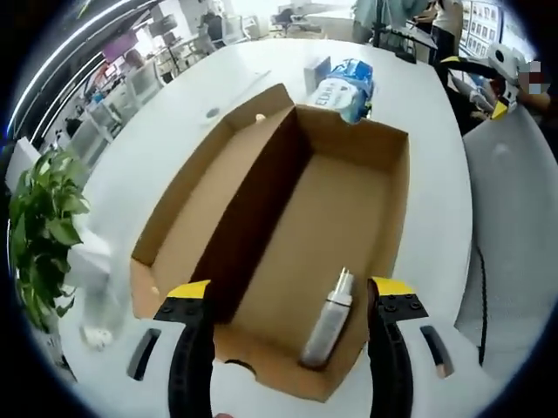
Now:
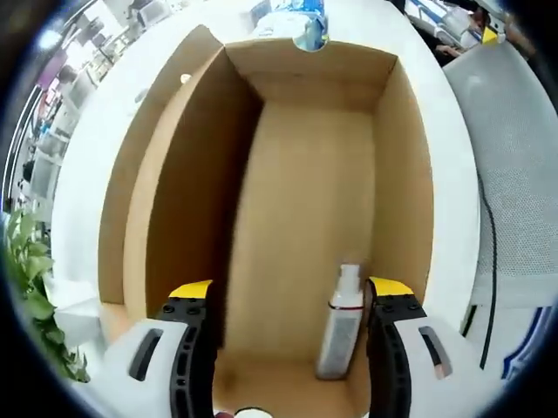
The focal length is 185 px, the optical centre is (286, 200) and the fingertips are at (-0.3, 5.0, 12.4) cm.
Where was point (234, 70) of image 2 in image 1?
[297, 124]
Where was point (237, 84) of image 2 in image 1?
[297, 135]
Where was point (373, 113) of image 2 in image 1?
[390, 174]
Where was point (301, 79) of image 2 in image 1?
[341, 141]
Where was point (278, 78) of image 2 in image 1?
[326, 137]
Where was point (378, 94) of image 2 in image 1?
[394, 160]
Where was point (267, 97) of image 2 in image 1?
[316, 149]
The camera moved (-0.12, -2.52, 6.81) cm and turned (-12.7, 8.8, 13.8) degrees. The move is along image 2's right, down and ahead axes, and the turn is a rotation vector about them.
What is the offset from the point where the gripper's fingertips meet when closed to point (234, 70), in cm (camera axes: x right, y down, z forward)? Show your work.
Same point in image 1: (297, 124)
Lens distortion: too large to triangulate
Estimated depth ≈ 13.6 cm
Right of the camera ≈ -4.9 cm
Down from the camera ≈ -12.3 cm
Offset = (right, down, depth) - fingertips = (-4.9, -12.3, 13.6) - (-0.3, 5.0, 12.4) = (-4.6, -17.3, 1.2) cm
Is that point where the fingertips would close? no
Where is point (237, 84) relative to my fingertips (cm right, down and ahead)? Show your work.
Same point in image 1: (297, 135)
Lens distortion: too large to triangulate
Estimated depth ≈ 14.8 cm
Right of the camera ≈ -4.7 cm
Down from the camera ≈ -11.3 cm
Offset = (right, down, depth) - fingertips = (-4.7, -11.3, 14.8) - (-0.3, 5.0, 12.4) = (-4.4, -16.3, 2.4) cm
Is that point where the fingertips would close? no
